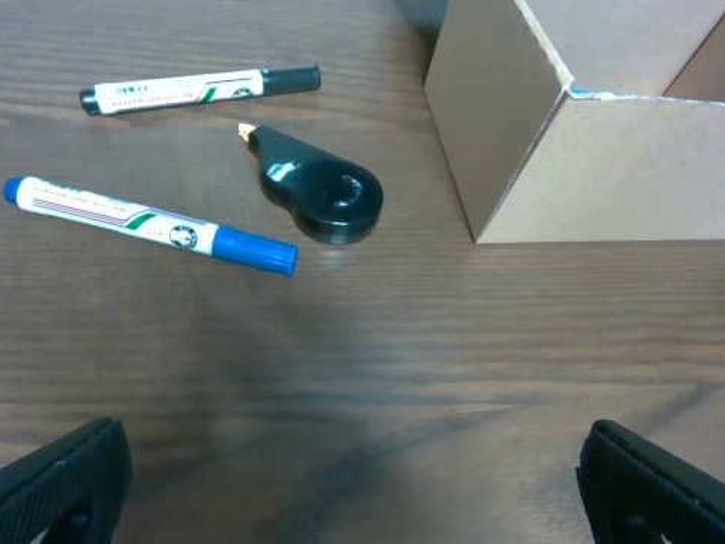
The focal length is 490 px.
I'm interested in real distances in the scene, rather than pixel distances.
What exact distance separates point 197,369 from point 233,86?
173mm

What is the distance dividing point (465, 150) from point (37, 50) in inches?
10.62

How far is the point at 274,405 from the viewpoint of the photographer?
7.96 inches

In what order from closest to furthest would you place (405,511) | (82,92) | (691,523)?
(691,523) → (405,511) → (82,92)

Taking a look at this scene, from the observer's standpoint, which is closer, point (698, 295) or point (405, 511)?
point (405, 511)

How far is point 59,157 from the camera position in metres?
0.25

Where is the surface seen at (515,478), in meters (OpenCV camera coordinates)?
(0.063, 0.085, 0.202)

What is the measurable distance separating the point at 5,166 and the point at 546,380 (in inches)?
11.36

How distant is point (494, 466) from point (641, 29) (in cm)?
29.4

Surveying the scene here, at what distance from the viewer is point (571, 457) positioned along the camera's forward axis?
0.21 m

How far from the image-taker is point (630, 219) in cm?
26.3

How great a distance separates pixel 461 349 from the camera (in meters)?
0.23

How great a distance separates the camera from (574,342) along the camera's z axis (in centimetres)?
24.4

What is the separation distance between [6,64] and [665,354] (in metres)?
0.40

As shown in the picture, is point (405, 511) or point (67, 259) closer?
point (405, 511)

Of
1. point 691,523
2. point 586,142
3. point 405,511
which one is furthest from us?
point 586,142

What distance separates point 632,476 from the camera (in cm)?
7.9

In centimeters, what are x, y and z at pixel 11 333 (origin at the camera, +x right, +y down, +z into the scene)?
(-14.7, 2.6, 20.0)

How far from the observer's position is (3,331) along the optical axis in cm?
20.0

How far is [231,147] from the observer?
0.28 metres

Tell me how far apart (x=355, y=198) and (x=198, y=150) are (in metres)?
0.10

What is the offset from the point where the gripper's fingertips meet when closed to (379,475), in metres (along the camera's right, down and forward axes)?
(0.010, 0.047, 0.099)

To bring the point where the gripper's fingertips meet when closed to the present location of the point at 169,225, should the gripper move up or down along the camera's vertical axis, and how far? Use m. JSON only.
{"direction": "up", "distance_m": 0.055}

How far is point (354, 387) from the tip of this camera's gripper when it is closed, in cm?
11.8

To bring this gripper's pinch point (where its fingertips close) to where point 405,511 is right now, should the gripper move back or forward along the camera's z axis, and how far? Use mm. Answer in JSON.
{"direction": "forward", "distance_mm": 93}

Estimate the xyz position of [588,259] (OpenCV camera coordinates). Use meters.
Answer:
(0.126, -0.007, 0.276)

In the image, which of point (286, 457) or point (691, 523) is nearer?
point (691, 523)
